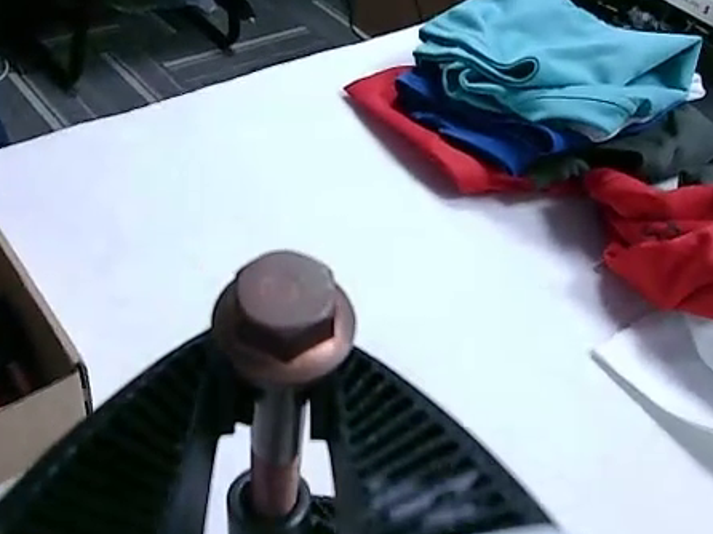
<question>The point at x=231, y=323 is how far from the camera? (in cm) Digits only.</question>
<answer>12</answer>
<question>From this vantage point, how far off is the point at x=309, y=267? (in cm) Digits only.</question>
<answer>12</answer>
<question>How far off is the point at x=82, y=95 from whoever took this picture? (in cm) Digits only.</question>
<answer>182</answer>
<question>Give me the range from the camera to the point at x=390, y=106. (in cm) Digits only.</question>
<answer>54</answer>
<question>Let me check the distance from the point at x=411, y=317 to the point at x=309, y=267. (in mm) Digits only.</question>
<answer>290</answer>
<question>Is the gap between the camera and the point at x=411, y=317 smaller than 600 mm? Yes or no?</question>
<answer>yes</answer>
